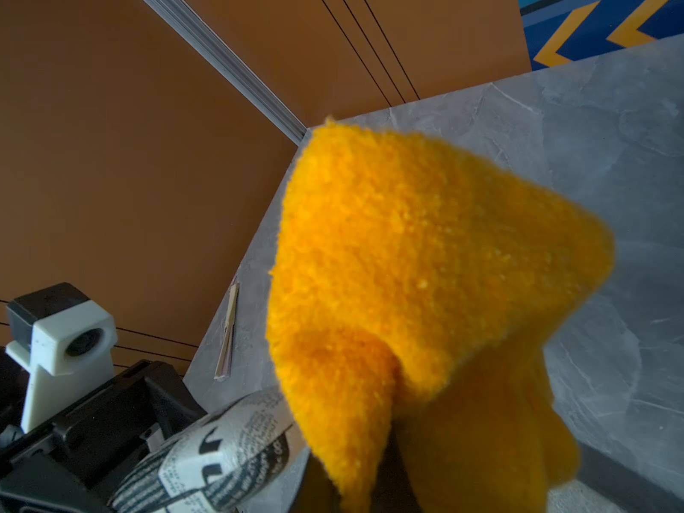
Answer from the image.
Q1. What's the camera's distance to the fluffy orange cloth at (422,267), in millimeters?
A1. 59 mm

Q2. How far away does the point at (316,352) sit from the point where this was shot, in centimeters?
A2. 6.7 cm

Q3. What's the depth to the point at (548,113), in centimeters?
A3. 36.2 cm

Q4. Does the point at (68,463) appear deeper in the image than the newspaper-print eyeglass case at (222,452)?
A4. Yes

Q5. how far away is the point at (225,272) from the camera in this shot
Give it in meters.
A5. 0.783 m

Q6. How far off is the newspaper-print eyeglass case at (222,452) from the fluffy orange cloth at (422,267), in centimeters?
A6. 12.2 cm

